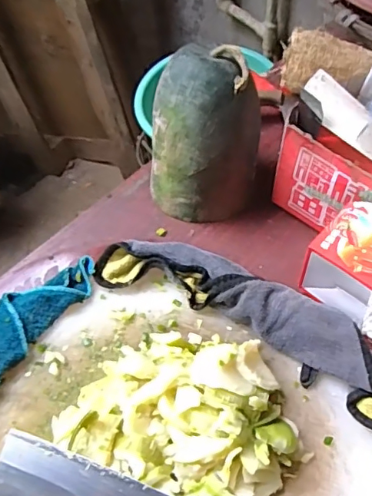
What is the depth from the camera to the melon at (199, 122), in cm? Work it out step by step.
Edges: (204, 46), (198, 223)
Physical size parallel to the image plane ≈ 22.4 cm
Size in pixels = √((204 - 198)² + (223 - 46)²) = 177 px
Focal length ≈ 510 px
Depth = focal length × physical size / size in pixels = 510 × 22.4 / 177 = 64.5 cm
